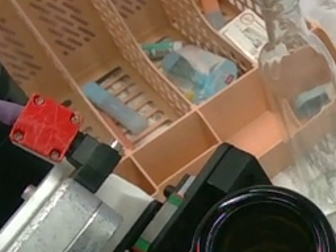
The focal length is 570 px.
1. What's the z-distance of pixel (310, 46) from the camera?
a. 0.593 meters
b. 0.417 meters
b
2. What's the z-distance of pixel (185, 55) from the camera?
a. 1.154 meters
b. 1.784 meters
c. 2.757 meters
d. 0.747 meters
d
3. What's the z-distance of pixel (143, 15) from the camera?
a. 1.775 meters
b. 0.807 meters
b
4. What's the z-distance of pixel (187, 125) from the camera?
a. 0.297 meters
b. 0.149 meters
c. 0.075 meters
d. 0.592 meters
d
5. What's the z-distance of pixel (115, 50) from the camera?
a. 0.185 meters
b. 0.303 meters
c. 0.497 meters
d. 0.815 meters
d
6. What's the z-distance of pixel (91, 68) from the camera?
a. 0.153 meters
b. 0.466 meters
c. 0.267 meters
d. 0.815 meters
d
